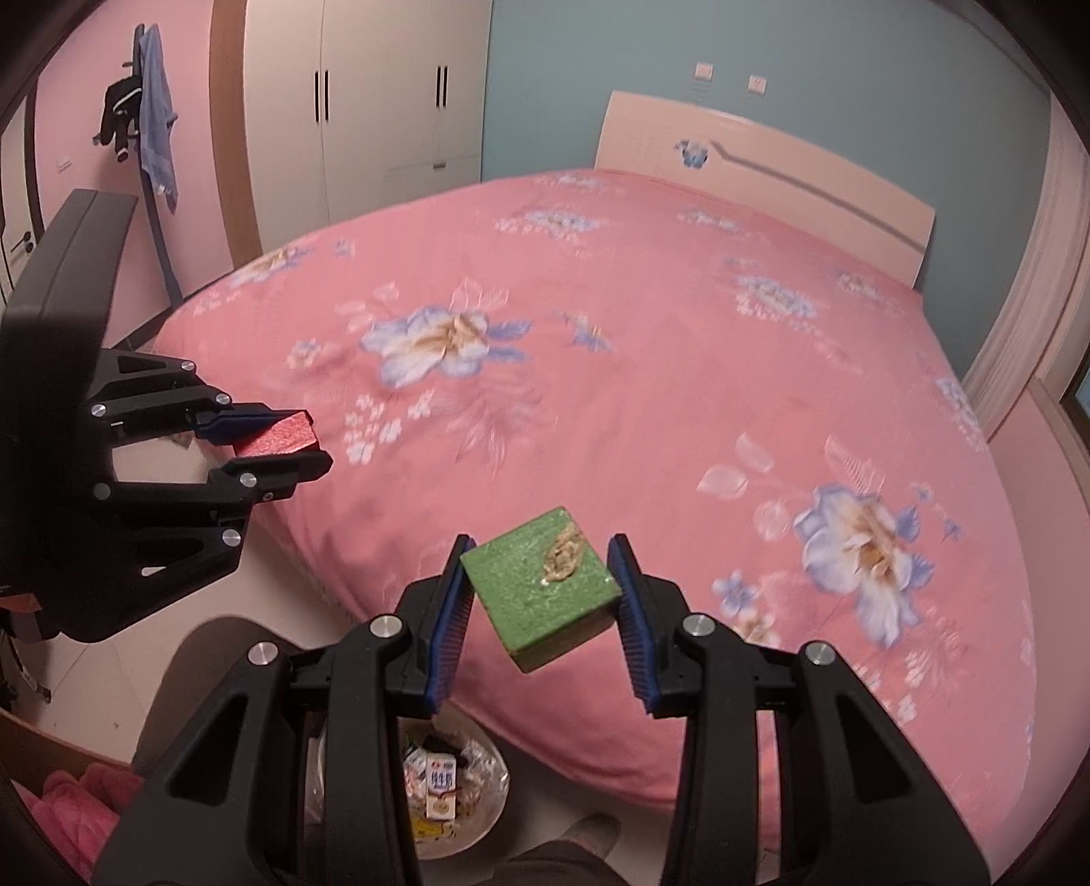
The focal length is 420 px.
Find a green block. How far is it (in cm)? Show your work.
Location: (546, 591)
Opposite edges: (489, 617), (599, 559)
Size in pixels = sqrt((599 - 489)**2 + (617 - 559)**2) = 124 px
Actual size ~ 3.0 cm
Depth = focal length * actual size / size in pixels = 420 * 3.0 / 124 = 10.2 cm
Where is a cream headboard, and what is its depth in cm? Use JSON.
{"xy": [713, 152], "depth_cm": 152.9}
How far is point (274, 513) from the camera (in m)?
0.406
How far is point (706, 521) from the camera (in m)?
0.369
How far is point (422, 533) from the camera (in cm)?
34.5
